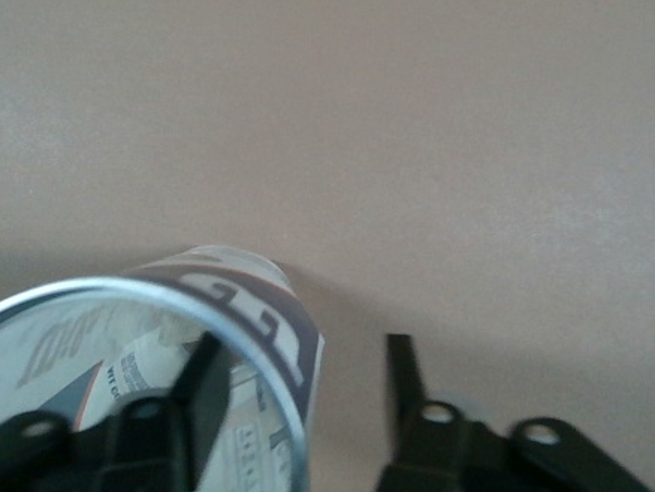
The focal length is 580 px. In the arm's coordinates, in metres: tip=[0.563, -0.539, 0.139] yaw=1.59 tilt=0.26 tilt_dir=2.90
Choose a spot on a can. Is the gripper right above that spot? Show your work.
Can: pixel (74, 347)
Spot straight below the gripper: (306, 387)
Error right in the picture ≈ -0.075 m
Error up in the picture ≈ 0.009 m
Picture right, in the arm's axes = (cos(yaw), sin(yaw)) = (cos(1.59), sin(1.59)) = (-0.019, 1.000)
Picture up, in the arm's axes = (-sin(yaw), cos(yaw)) = (-1.000, -0.019)
Move = error right × picture right + error up × picture up = -0.075 × (-0.019, 1.000) + 0.009 × (-1.000, -0.019) = (-0.008, -0.075) m
Goal = tip + move = (0.563, -0.539) + (-0.008, -0.075) = (0.555, -0.614) m
Distance to move = √((-0.008)² + (-0.075)²) = 0.075 m
Lined up (within 0.02 m)? 0.075 ≥ 0.02, so no
